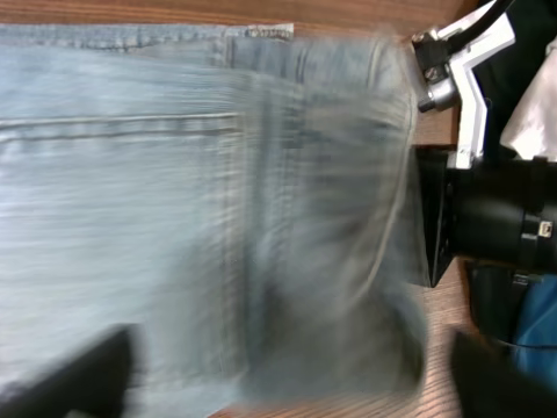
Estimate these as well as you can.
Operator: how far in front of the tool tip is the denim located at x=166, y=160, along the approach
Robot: 146 millimetres.
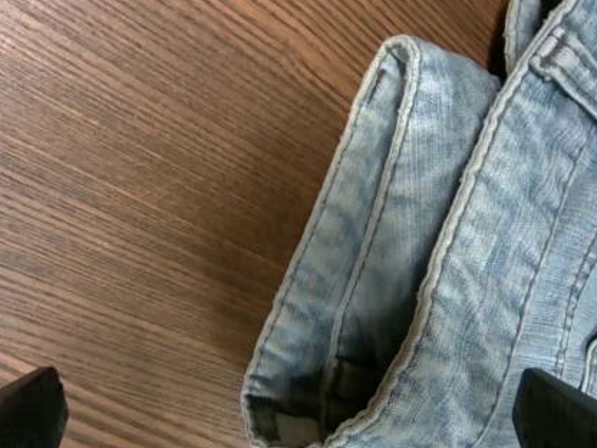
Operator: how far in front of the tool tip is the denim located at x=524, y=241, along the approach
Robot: 53 millimetres.
